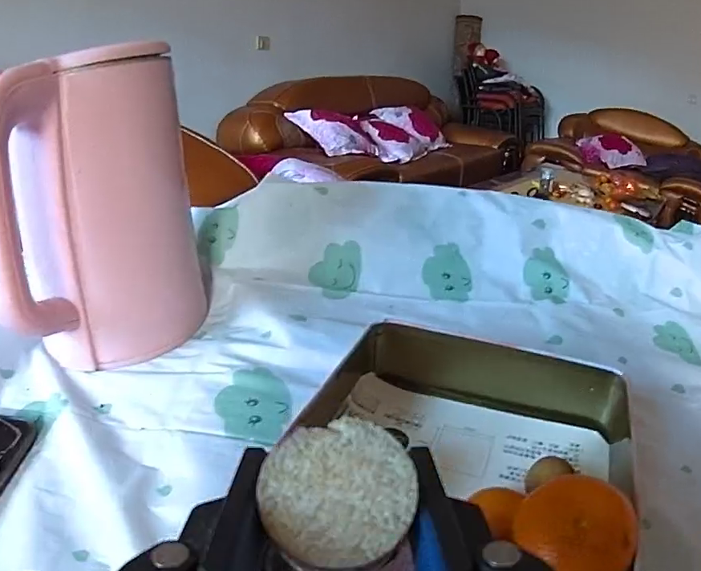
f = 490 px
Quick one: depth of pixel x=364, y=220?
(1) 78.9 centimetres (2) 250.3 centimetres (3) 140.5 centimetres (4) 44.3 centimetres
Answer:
4
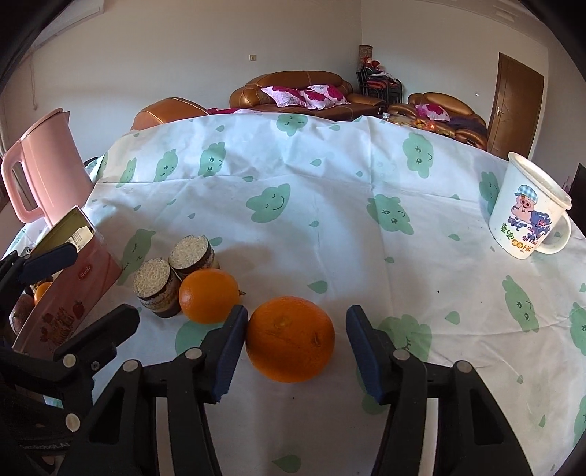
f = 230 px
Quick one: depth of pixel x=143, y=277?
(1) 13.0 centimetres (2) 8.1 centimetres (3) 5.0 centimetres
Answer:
1
